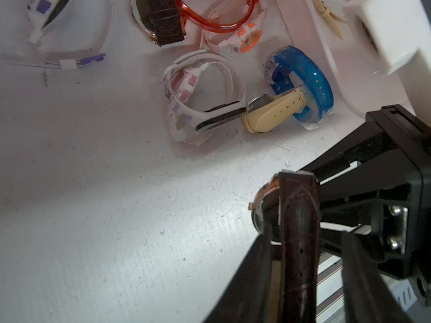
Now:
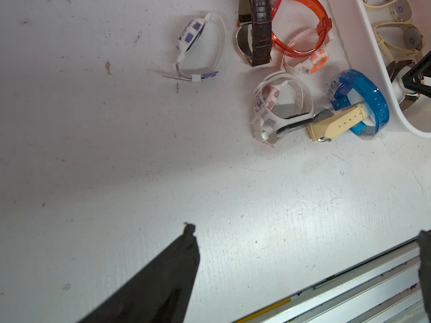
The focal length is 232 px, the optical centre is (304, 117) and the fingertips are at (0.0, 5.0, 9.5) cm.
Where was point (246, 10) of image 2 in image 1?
out of view
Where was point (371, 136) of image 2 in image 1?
[315, 123]
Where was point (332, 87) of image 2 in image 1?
[268, 68]
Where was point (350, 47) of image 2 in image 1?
[289, 19]
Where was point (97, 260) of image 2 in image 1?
out of view
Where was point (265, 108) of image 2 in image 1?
[176, 100]
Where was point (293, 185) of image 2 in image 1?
[229, 187]
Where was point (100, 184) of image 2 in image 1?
out of view
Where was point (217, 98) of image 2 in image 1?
[111, 89]
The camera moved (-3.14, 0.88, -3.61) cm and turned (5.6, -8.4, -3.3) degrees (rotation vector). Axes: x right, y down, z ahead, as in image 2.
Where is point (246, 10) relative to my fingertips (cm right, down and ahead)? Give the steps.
Same point in image 1: out of view, so can't triangulate
Depth ≈ 23.6 cm
Right of the camera ≈ -5.9 cm
Down from the camera ≈ -10.1 cm
From the fingertips = (right, down, depth) - fingertips = (-5.9, -10.1, 23.6) - (0.0, 5.0, 9.5) = (-5.9, -15.1, 14.1) cm
Between the fingers? no
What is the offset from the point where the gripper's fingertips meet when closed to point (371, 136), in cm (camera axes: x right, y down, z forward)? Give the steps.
Same point in image 1: (315, 123)
Lens distortion: small
Corrected for the turn = (315, 123) rotated by (-5.6, 8.4, 3.3) degrees = (349, 148)
Shift in x = 349 - 371 = -22 px
Pixels from centre = 349 - 304 = 45 px
Depth = (focal length * move right - pixels from centre * move ahead) / shift = (232 * (-3.14) - 45 * (-3.61)) / (-22) = (-728.48 - (-162.45)) / (-22) = -566.03 / (-22) = 25.7 cm
Right of the camera = (x - centre x) * depth / focal length = (371 - 304) * 25.7 / 232 = 7.4 cm
Down from the camera = (y - centre y) * depth / focal length = (136 - 117) * 25.7 / 232 = 2.1 cm
From the fingertips = (right, down, depth) - fingertips = (7.4, 2.1, 25.7) - (0.0, 5.0, 9.5) = (7.4, -2.9, 16.2) cm
Between the fingers? no
